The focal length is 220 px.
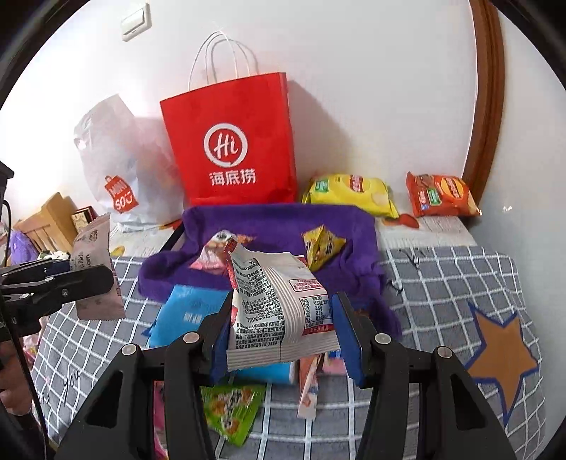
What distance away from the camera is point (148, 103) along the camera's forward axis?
1.186ft

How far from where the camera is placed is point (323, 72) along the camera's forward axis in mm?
330

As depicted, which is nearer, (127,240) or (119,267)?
(119,267)

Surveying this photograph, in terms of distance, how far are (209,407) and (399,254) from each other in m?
0.325

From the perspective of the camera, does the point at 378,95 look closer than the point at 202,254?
No

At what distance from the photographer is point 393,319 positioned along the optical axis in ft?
0.734

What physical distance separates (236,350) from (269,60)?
0.462 m

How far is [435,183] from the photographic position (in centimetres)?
41.0

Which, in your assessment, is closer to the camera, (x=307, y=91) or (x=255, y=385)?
(x=255, y=385)

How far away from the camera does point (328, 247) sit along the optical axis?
0.300 meters

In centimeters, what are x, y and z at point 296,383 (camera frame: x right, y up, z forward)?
(0.9, -14.8, 19.3)

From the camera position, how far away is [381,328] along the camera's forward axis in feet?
0.732

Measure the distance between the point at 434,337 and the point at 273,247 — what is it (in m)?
0.277

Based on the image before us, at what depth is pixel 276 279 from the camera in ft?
0.372

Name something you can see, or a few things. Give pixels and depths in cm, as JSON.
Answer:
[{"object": "yellow triangular packet", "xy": [324, 246], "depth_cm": 29.6}, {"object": "pink packet", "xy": [209, 254], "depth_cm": 29.3}]

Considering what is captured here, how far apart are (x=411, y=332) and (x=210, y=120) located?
43.8cm

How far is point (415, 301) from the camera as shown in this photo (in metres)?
0.249

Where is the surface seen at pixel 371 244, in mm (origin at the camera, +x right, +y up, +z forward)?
(124, -5, 306)
